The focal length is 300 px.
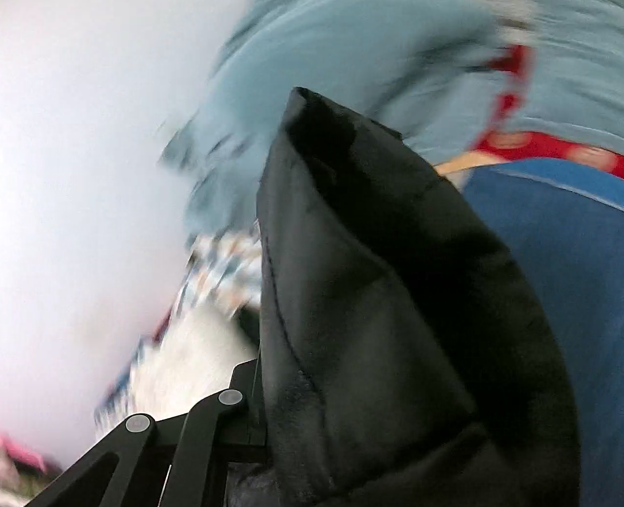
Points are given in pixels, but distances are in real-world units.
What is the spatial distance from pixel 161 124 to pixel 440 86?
0.769 m

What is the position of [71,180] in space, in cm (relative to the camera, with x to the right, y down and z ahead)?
(-73.0, -23.3, 68.3)

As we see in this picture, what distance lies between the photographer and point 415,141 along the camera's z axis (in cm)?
43.6

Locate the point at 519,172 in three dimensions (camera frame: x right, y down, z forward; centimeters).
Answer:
(26.2, -10.1, 30.0)

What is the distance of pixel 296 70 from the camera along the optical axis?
1.232 feet

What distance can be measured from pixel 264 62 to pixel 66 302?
99.0 cm

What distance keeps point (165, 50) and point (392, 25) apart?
73.9 cm

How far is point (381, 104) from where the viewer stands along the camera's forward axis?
0.428 metres

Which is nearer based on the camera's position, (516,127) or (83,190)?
(516,127)

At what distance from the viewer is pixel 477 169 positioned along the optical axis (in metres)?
0.352

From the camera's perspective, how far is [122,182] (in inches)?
30.35

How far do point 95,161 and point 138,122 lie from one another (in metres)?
0.179

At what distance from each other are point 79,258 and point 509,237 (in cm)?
109.0

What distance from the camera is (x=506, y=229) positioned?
28.0 centimetres

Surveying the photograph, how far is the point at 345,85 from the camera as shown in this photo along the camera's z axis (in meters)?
0.372

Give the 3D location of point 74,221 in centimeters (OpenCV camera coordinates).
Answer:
(-74.4, -10.8, 72.6)

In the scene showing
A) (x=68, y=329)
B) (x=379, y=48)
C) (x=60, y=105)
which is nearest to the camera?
(x=379, y=48)

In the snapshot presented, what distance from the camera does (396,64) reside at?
36.0cm

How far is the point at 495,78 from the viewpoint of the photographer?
1.230 ft

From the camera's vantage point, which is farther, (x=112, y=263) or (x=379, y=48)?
(x=112, y=263)

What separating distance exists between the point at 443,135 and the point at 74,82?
3.230 ft

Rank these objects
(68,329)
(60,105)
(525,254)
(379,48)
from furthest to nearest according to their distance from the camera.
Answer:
1. (68,329)
2. (60,105)
3. (379,48)
4. (525,254)

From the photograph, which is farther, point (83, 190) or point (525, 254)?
point (83, 190)
